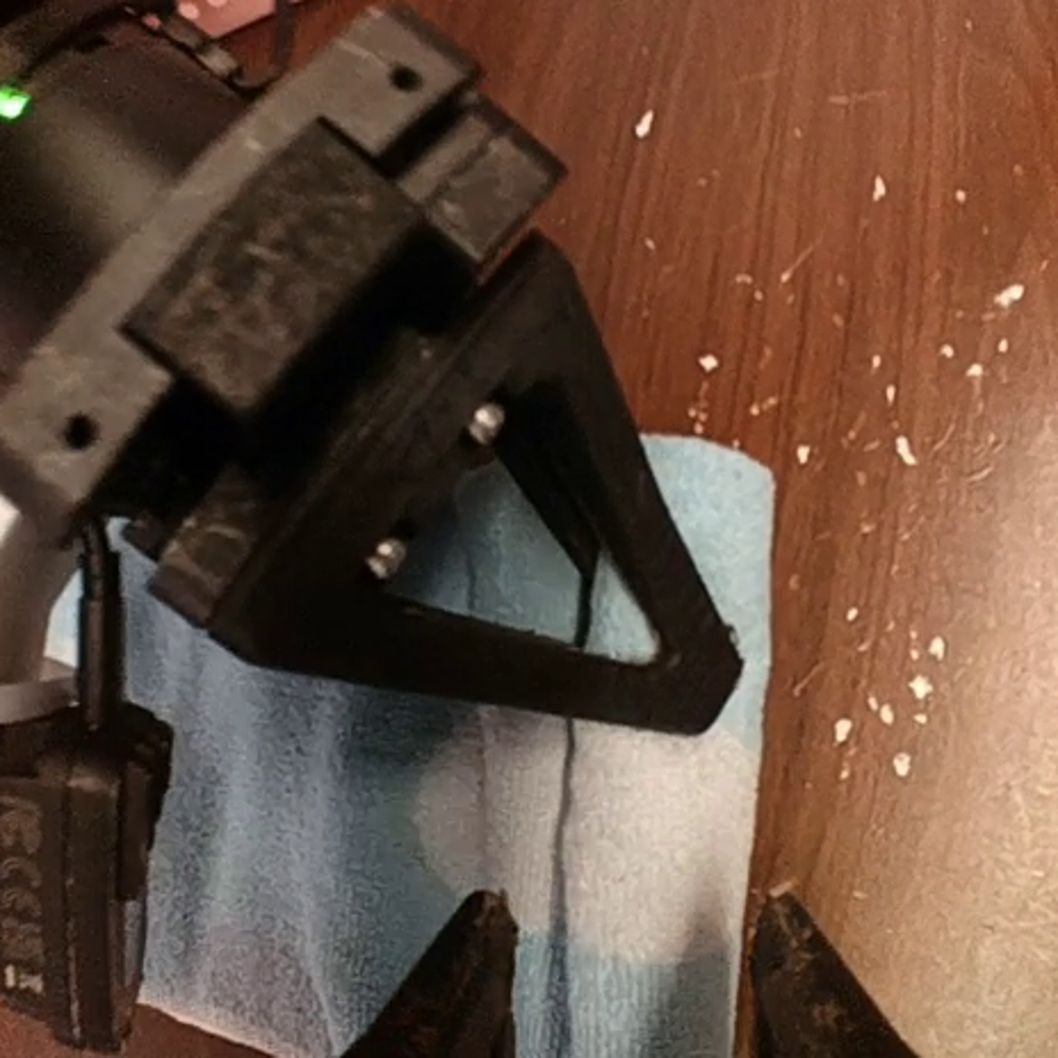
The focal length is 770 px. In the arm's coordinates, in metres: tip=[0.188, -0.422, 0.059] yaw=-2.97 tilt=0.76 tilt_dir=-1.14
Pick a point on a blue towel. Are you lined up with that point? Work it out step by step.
Blue towel: at (336, 812)
Where the gripper would land if lowered straight down: (666, 900)
Error right in the picture ≈ -0.066 m
Error up in the picture ≈ 0.011 m
Picture right, in the arm's axes = (cos(yaw), sin(yaw)) = (cos(-2.97), sin(-2.97)) = (-0.985, -0.171)
Picture up, in the arm's axes = (-sin(yaw), cos(yaw)) = (0.171, -0.985)
Move = error right * picture right + error up * picture up = -0.066 * (-0.985, -0.171) + 0.011 * (0.171, -0.985) = (0.067, 0.000) m
Goal = tip + move = (0.188, -0.422) + (0.067, 0.000) = (0.255, -0.422) m
Length of the move = sqrt(0.067^2 + 0.000^2) = 0.067 m
Lined up (within 0.02 m)? 0.067 >= 0.02, so no
